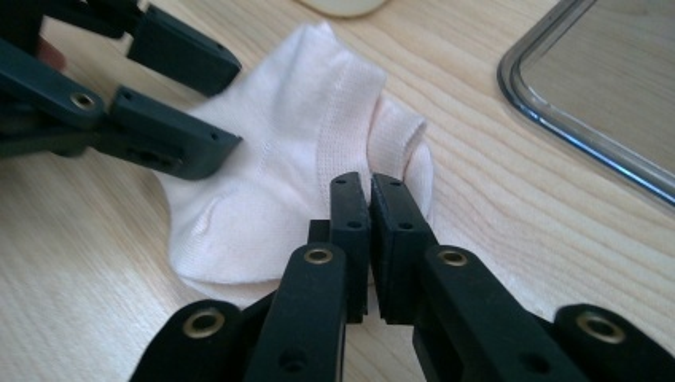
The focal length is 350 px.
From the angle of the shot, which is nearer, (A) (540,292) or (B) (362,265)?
(B) (362,265)

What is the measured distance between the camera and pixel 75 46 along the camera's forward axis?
0.175 m

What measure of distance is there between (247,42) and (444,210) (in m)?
0.130

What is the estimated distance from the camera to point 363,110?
11.2cm

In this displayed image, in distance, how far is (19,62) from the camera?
0.084 meters

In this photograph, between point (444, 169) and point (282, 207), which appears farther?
point (444, 169)

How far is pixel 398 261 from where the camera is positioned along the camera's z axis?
0.074 metres

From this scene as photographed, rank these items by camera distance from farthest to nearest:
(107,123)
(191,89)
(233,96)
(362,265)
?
(191,89) > (233,96) > (107,123) > (362,265)

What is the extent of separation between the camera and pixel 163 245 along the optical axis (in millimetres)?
126

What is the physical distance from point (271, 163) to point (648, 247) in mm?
139

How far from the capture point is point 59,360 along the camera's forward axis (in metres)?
0.108

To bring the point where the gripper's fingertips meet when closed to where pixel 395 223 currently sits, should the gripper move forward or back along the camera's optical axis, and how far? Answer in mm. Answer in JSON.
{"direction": "back", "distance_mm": 37}

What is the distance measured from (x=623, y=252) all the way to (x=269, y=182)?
0.422ft

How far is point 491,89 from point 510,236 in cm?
7.3

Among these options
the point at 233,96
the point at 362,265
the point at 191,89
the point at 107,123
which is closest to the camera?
the point at 362,265

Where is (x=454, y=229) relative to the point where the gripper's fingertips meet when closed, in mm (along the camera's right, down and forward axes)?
(35, 8, 17)

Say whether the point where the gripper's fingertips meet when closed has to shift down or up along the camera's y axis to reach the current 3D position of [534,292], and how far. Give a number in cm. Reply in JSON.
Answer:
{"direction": "down", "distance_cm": 2.8}

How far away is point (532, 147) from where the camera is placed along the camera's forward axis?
14.7cm

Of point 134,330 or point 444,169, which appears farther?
point 444,169

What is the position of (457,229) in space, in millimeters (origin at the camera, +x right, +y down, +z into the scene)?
(45, 15, 129)

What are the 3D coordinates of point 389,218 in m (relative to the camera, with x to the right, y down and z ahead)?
(0.012, 0.006, 0.078)

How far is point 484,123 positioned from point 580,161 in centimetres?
4.1

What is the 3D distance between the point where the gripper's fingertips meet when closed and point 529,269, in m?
0.064

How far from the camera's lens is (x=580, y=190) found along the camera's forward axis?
13.7 centimetres

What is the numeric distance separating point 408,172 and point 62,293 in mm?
123

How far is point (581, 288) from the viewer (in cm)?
11.9

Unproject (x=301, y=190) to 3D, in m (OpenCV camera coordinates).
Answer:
(-0.011, 0.000, 0.104)
